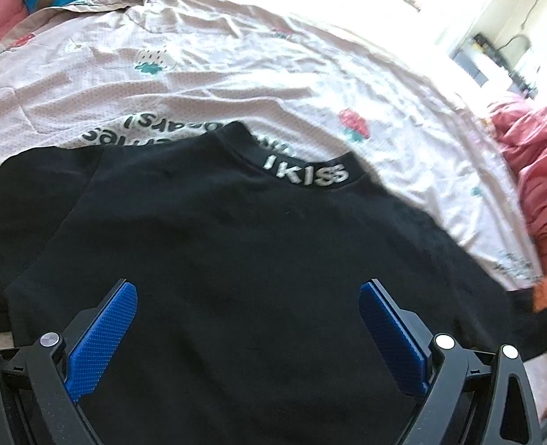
the pale pink printed sheet located at (246, 58) minus the black sweatshirt located at (246, 262) depth	16 cm
the spot at (380, 184) depth beyond the spot at (169, 180)	10 cm
extra camera distance the spot at (440, 290) compared to the spot at (307, 289)	5 cm
distance from the pale pink printed sheet located at (246, 58) to the black sweatshirt located at (246, 262)	32 cm
